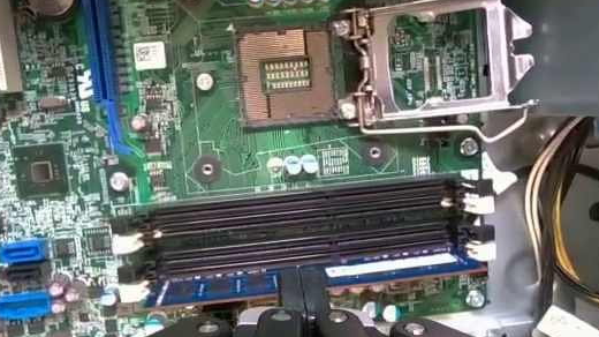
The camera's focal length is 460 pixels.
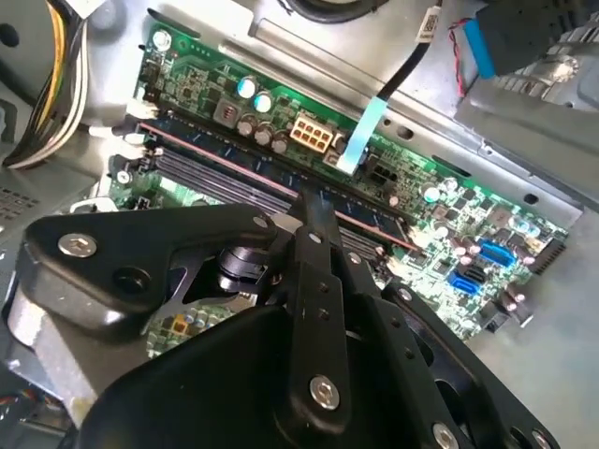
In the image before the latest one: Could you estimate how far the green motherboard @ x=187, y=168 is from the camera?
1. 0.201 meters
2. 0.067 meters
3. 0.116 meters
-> 1. 0.201 meters
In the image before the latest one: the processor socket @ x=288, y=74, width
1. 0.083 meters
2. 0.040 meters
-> 2. 0.040 meters
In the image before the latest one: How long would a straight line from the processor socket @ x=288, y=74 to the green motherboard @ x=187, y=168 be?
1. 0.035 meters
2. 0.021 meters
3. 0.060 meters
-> 3. 0.060 meters
